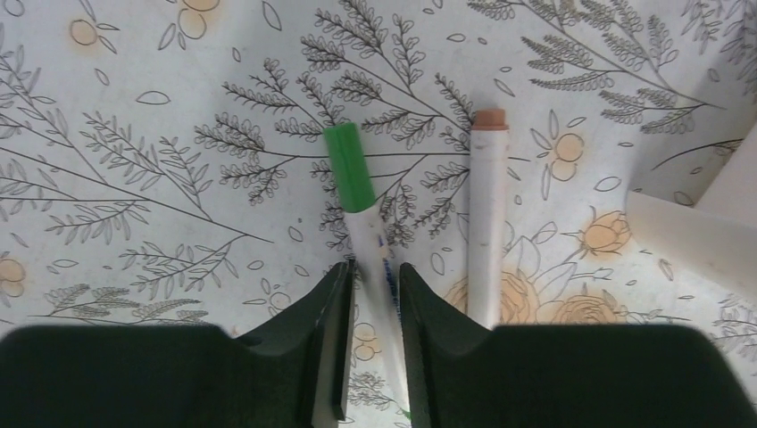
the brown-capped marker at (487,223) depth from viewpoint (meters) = 0.143
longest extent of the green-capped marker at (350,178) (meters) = 0.030
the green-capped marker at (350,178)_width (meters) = 0.011
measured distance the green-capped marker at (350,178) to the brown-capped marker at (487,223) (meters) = 0.054
